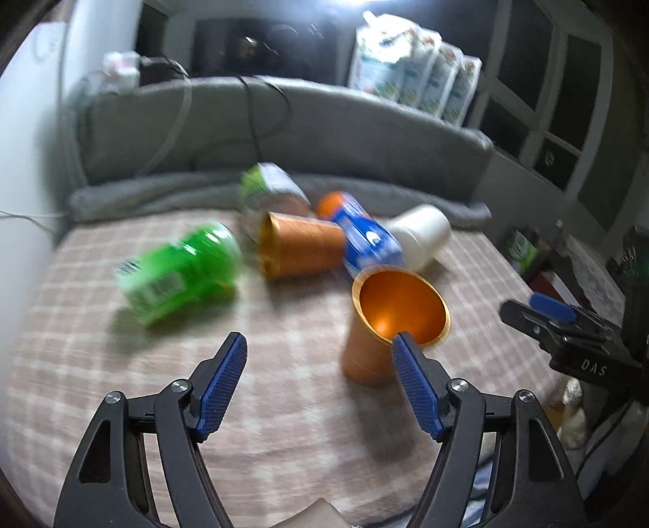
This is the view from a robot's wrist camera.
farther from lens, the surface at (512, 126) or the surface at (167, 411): surface at (512, 126)
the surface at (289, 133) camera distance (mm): 350
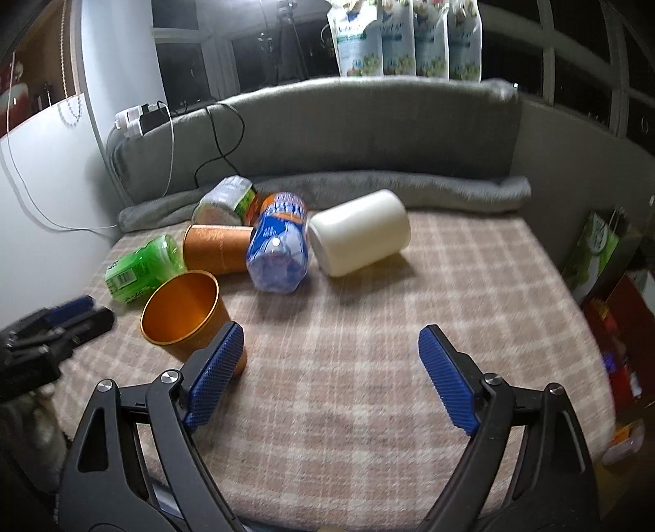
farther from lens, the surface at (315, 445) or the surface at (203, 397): surface at (315, 445)
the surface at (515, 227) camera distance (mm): 309
